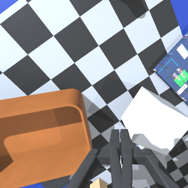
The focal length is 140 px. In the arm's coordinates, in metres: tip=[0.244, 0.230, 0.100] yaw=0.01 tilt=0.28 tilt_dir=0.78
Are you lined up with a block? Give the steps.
Block: at (155, 122)
Where the gripper would land: (105, 96)
Error right in the picture ≈ 0.053 m
Error up in the picture ≈ -0.013 m
Picture right, in the arm's axes = (cos(yaw), sin(yaw)) = (cos(0.01), sin(0.01)) = (1.000, 0.010)
Picture up, in the arm's axes = (-sin(yaw), cos(yaw)) = (-0.010, 1.000)
Move = error right × picture right + error up × picture up = 0.053 × (1.000, 0.010) + (-0.013) × (-0.010, 1.000) = (0.053, -0.012) m
New position = tip + move = (0.244, 0.230) + (0.053, -0.012) = (0.297, 0.218) m
Distance to move = √(0.053² + (-0.012)²) = 0.054 m
Lined up (within 0.02 m)? 0.054 ≥ 0.02, so no
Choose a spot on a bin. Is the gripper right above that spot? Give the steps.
Bin: at (17, 140)
Where the gripper would land: (105, 96)
Error right in the picture ≈ -0.138 m
Error up in the picture ≈ -0.061 m
Picture right, in the arm's axes = (cos(yaw), sin(yaw)) = (cos(0.01), sin(0.01)) = (1.000, 0.010)
Picture up, in the arm's axes = (-sin(yaw), cos(yaw)) = (-0.010, 1.000)
Move = error right × picture right + error up × picture up = -0.138 × (1.000, 0.010) + (-0.061) × (-0.010, 1.000) = (-0.137, -0.062) m
New position = tip + move = (0.244, 0.230) + (-0.137, -0.062) = (0.107, 0.168) m
Distance to move = √((-0.137)² + (-0.062)²) = 0.150 m
Lined up (within 0.02 m)? 0.150 ≥ 0.02, so no
